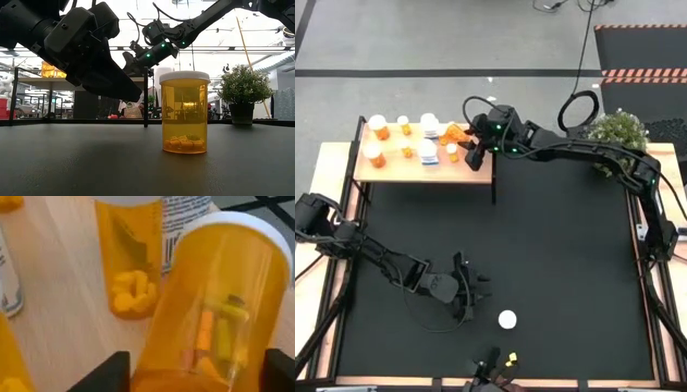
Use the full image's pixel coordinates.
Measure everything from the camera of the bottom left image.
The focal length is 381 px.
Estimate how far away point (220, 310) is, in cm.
9.8
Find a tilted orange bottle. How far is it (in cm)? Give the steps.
Location: (213, 326)
Edge pixels: (155, 314), (271, 339)
Apparent span = √((271 - 155)² + (339 - 314)²) = 119 px
Actual span ≈ 3.3 cm
Depth = focal length × actual span / apparent span = 381 × 3.3 / 119 = 10.6 cm
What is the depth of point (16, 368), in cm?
10.5
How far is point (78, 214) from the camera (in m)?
0.20
